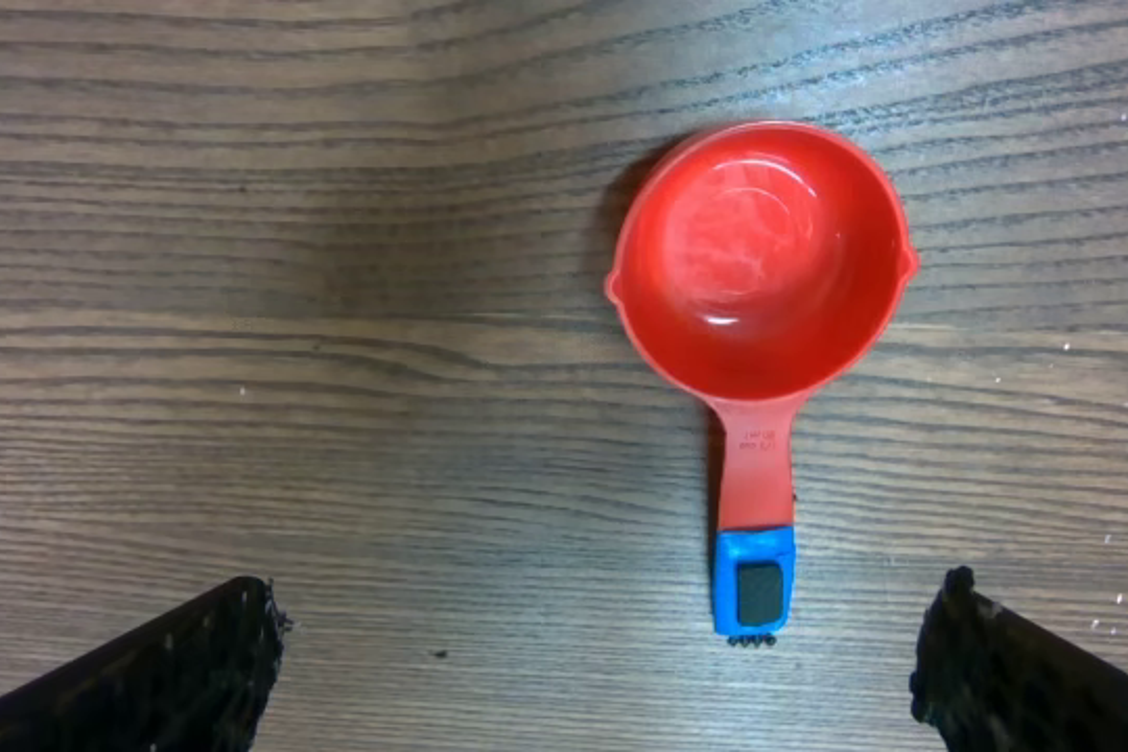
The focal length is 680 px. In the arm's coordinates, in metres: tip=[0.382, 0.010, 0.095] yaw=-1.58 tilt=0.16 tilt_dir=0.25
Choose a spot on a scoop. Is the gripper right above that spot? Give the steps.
Scoop: at (767, 260)
Spot straight below the gripper: (621, 391)
Error right in the picture ≈ 0.036 m
Error up in the picture ≈ 0.038 m
Picture right, in the arm's axes = (cos(yaw), sin(yaw)) = (cos(-1.58), sin(-1.58)) = (-0.009, -1.000)
Picture up, in the arm's axes = (-sin(yaw), cos(yaw)) = (1.000, -0.009)
Move = error right × picture right + error up × picture up = 0.036 × (-0.009, -1.000) + 0.038 × (1.000, -0.009) = (0.038, -0.036) m
Target = tip + move = (0.382, 0.010) + (0.038, -0.036) = (0.420, -0.026) m
Distance to move = √(0.038² + (-0.036)²) = 0.052 m
Lined up (within 0.02 m)? 0.052 ≥ 0.02, so no
